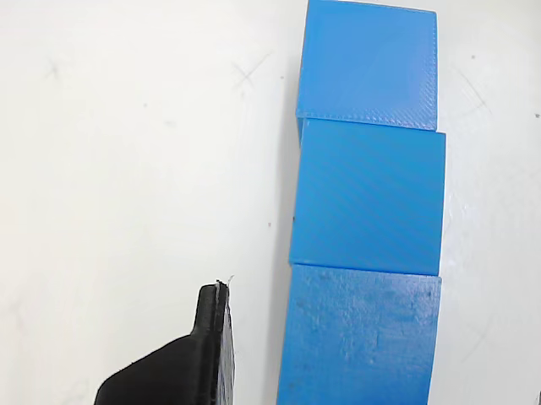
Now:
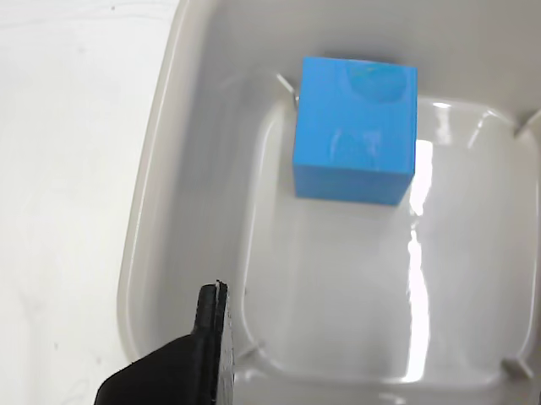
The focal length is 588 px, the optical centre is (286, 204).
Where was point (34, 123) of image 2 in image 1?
out of view
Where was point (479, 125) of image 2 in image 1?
out of view
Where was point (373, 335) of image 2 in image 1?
out of view
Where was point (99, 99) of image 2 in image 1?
out of view
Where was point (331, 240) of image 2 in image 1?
out of view
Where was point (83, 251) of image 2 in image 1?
out of view
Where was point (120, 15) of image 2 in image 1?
out of view
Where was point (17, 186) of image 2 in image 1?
out of view
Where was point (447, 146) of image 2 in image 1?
out of view
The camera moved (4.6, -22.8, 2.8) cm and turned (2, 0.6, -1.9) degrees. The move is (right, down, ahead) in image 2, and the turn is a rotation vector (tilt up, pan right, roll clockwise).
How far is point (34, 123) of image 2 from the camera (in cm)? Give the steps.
In image 1: out of view, so can't triangulate
Depth by eye ≈ 29.5 cm
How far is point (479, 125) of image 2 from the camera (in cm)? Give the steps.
In image 1: out of view, so can't triangulate
Depth by eye ≈ 28.2 cm
